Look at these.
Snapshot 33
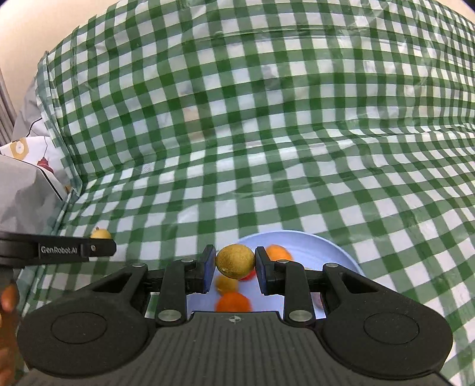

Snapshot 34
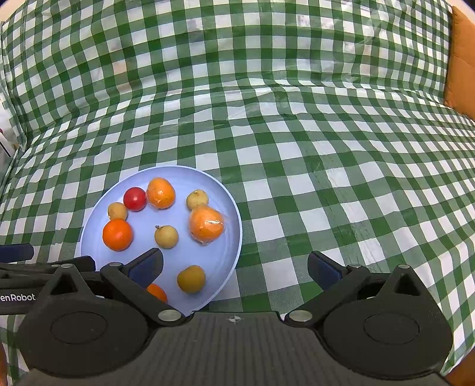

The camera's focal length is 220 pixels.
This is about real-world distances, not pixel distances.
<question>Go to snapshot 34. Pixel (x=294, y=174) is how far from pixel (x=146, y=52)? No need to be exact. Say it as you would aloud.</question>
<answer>Forty-one centimetres</answer>
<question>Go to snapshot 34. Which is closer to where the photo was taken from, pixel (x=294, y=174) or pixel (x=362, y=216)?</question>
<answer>Pixel (x=362, y=216)</answer>
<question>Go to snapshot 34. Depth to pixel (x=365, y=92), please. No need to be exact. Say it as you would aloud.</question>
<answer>Forty-two centimetres</answer>
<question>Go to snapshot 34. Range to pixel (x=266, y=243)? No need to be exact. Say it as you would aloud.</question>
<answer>Twenty-four centimetres</answer>
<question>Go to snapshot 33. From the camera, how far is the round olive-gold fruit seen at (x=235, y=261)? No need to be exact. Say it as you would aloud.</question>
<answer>Thirteen centimetres</answer>
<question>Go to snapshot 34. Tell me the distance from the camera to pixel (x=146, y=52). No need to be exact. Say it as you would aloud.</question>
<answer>Thirty-eight centimetres</answer>
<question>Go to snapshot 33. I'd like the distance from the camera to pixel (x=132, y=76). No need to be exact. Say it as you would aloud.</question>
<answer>Thirty-nine centimetres</answer>
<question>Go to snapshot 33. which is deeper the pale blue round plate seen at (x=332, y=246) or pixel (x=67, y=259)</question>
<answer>The pale blue round plate seen at (x=332, y=246)</answer>
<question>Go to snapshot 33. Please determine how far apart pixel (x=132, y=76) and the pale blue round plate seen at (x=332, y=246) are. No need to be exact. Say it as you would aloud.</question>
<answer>Forty-nine centimetres</answer>
